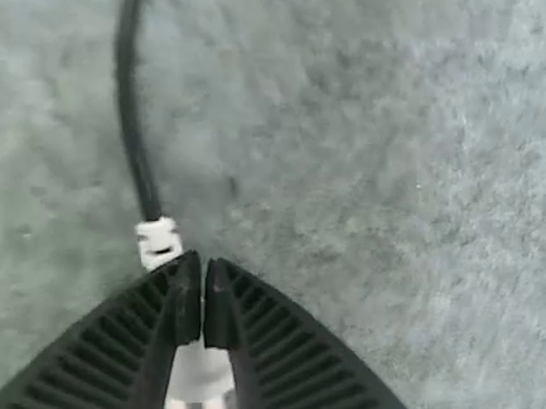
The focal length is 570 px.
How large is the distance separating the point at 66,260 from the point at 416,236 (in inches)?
3.67

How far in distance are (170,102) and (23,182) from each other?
1.45 inches

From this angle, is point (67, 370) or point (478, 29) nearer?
point (67, 370)

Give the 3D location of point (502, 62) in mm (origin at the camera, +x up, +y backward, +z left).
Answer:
(41, -165, -65)

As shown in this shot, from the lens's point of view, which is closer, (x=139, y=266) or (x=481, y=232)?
(x=139, y=266)

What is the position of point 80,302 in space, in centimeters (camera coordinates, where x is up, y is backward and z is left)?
(-2.2, -12.7, 4.4)

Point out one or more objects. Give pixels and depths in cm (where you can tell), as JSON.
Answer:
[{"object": "white two-prong plug", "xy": [197, 376], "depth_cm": 12.8}, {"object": "black cord", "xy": [129, 67]}]

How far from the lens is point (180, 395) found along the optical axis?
12.9 centimetres

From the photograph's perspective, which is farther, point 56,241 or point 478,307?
point 478,307

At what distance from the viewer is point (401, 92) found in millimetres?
154

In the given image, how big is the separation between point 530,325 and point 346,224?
0.238 ft

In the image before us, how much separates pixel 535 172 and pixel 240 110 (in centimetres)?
9.5

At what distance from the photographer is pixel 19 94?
118 mm

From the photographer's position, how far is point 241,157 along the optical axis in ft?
0.45

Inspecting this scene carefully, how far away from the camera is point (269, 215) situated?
0.470 feet

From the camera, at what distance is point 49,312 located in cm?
12.5

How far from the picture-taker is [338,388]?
91 mm

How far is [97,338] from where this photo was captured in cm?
9.9
